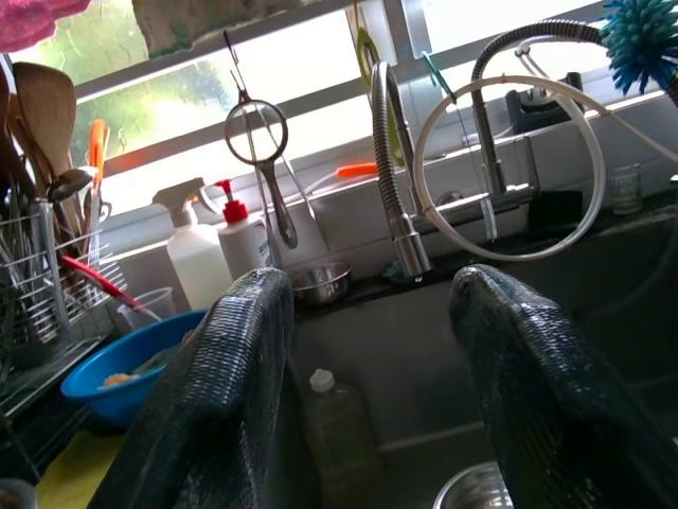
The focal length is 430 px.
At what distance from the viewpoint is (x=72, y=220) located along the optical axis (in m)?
0.523

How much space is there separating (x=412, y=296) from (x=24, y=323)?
1.422ft

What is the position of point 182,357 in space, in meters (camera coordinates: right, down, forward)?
(-0.024, 0.016, 0.064)

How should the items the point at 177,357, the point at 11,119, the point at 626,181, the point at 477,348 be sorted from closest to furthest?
the point at 177,357
the point at 477,348
the point at 11,119
the point at 626,181

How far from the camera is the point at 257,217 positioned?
0.554m

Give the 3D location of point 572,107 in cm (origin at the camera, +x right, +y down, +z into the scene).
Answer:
(29.8, -19.1, 55.1)

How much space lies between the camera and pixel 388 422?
60.0cm

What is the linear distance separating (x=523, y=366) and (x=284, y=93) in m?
0.587

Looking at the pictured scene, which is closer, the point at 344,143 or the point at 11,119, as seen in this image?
the point at 11,119

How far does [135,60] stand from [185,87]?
85 millimetres

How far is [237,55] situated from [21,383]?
0.489 meters

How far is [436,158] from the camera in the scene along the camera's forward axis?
58.6 centimetres

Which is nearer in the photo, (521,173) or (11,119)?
(11,119)

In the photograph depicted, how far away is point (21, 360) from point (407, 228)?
51.8 centimetres

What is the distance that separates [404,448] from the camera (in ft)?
1.960

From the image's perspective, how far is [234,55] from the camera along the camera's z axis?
0.560 meters

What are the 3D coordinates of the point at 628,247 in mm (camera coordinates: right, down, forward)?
(356, -8, 528)

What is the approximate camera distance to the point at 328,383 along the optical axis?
20.82 inches

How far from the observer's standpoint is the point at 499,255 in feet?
1.710

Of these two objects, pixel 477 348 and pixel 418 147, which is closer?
pixel 477 348

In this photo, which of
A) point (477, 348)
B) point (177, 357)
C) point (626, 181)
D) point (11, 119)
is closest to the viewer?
point (177, 357)

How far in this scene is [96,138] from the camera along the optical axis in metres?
0.538
